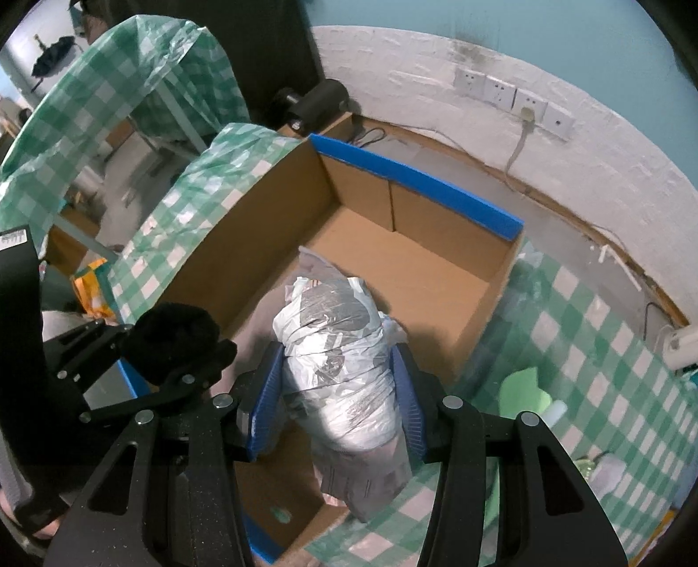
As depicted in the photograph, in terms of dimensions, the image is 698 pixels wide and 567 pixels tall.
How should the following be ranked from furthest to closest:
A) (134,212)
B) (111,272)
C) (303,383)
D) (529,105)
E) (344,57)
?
1. (134,212)
2. (344,57)
3. (529,105)
4. (111,272)
5. (303,383)

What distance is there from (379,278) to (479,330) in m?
0.152

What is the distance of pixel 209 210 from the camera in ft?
1.283

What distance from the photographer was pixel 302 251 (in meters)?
0.246

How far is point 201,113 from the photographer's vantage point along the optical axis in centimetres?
41.3

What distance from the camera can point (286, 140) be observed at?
397 mm

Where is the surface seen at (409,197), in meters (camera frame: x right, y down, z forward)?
(0.055, -0.078, 0.236)

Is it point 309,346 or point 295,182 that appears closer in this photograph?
point 309,346

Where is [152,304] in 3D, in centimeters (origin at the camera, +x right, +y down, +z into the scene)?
(-30.2, 3.3, 34.0)

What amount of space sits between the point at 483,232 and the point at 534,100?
583mm

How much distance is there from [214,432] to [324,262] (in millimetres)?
181

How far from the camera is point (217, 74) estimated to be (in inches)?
14.19

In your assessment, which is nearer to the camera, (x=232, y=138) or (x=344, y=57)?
(x=232, y=138)

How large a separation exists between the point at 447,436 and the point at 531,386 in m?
0.210

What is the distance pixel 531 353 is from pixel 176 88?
673 mm

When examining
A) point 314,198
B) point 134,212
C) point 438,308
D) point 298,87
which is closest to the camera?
point 438,308

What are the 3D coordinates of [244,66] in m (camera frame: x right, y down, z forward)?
(-0.291, -0.622, 0.550)

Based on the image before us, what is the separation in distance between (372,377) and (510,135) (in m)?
0.792

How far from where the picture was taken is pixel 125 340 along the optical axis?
11.9 centimetres

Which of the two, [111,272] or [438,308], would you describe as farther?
[111,272]

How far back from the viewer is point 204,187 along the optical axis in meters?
0.406

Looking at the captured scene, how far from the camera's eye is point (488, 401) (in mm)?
209

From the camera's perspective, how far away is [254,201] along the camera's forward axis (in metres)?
0.243
